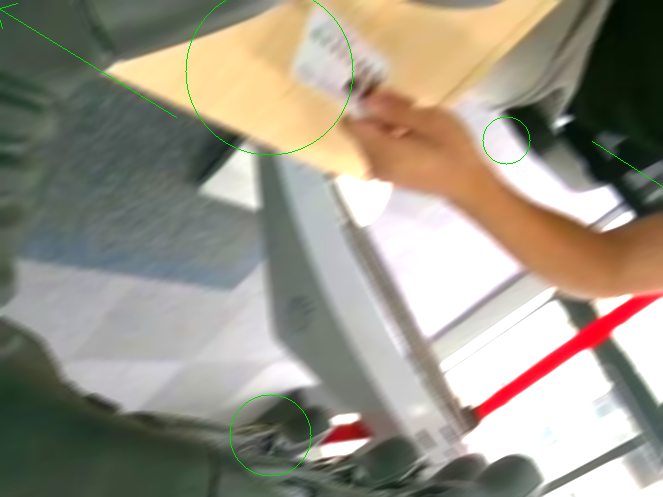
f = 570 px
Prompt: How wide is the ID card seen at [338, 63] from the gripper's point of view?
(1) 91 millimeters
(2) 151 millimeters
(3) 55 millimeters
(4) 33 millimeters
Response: (3) 55 millimeters

